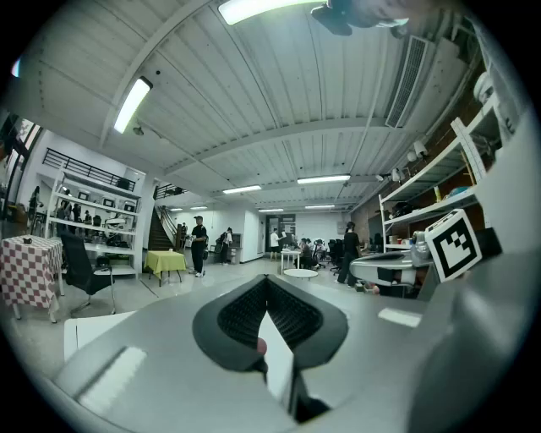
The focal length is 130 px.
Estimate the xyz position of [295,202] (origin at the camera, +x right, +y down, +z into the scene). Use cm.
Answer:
(128.0, -50.6, 556.2)

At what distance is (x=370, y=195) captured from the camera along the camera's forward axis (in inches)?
146.12

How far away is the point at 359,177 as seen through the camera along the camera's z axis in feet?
10.167

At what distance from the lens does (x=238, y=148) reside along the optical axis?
214.8 centimetres

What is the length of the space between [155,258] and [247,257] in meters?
3.970

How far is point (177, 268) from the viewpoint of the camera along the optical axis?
2.301 metres

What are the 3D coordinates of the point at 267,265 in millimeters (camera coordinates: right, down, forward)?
(40, 2224, 5198)

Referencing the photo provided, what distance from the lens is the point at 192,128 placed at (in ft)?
5.892

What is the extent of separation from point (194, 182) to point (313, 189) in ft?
13.543

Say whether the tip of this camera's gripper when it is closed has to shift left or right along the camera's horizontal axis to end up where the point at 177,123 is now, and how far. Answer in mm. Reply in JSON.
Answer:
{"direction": "left", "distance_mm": 1521}

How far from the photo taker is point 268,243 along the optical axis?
21.738ft

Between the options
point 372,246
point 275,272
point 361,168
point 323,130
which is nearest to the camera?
point 323,130

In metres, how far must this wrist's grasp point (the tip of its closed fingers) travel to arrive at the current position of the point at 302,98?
2.029

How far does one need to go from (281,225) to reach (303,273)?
435.5 centimetres

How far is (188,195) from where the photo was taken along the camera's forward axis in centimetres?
513.6

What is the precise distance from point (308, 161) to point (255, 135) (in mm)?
1414

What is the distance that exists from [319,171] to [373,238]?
8.368 feet

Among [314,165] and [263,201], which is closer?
[314,165]

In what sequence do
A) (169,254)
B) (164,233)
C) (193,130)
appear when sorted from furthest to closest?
1. (164,233)
2. (169,254)
3. (193,130)

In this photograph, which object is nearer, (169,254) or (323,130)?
(323,130)

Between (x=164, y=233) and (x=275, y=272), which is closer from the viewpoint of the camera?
(x=275, y=272)

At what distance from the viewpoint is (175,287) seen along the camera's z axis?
206.4 cm

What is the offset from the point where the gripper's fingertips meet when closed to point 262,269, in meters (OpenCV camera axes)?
(-0.165, 2.060, 4.502)

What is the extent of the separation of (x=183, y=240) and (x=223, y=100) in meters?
5.868

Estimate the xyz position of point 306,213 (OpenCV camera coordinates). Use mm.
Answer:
(1909, -18, 5951)

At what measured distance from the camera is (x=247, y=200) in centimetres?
577.0

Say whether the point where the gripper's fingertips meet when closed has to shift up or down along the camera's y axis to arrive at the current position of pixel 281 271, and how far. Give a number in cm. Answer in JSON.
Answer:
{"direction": "down", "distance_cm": 197.0}
